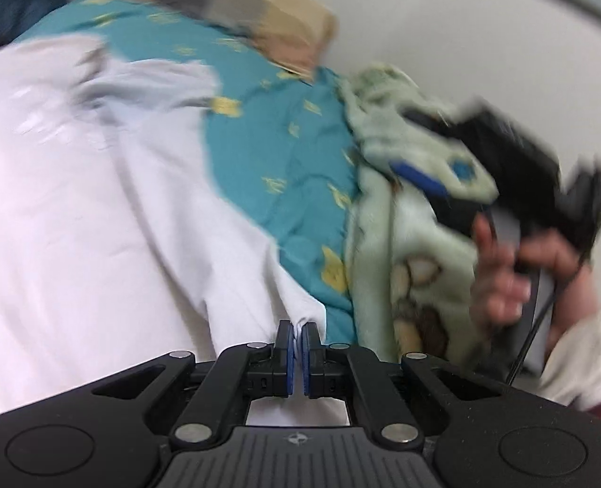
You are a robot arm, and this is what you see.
[request] how much deeper in the frame is point <328, 18> than point <350, 228>
1: 28.8 centimetres
2: 59.0 centimetres
[reply] 2
[request] How far away does point <500, 36> sit from the point where this was shot?
1: 40.1 centimetres
2: 19.2 centimetres
3: 83.9 centimetres
4: 175.5 centimetres
[reply] 3
[request] What depth does the camera see point <301, 206> at?
1: 73.3 centimetres
2: 104.2 centimetres
3: 51.5 centimetres
4: 148.2 centimetres
[reply] 3
[request] Estimate the distance from the camera to point <546, 172>.
1: 20.8 centimetres
2: 68.8 centimetres
3: 46.1 centimetres
4: 31.0 centimetres
[reply] 1
